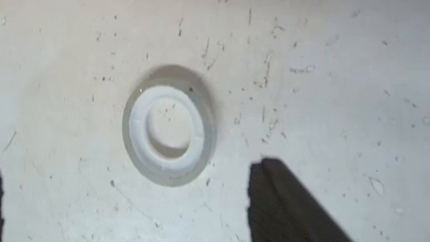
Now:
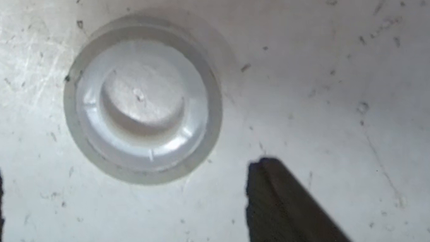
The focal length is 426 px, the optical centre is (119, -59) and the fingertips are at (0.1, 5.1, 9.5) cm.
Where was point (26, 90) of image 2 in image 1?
[95, 240]
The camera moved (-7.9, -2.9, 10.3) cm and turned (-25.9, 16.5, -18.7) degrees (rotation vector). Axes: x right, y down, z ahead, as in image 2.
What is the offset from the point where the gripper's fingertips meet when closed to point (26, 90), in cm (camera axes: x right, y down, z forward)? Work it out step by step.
Match in image 1: (95, 240)
Lens distortion: small, but non-square pixels can throw off triangulation
Depth by eye ~ 13.9 cm
Right of the camera ~ -3.0 cm
Down from the camera ~ 4.6 cm
From the fingertips = (right, down, depth) - fingertips = (-3.0, 4.6, 13.9) - (0.1, 5.1, 9.5) = (-3.1, -0.5, 4.4) cm
Between the fingers? no
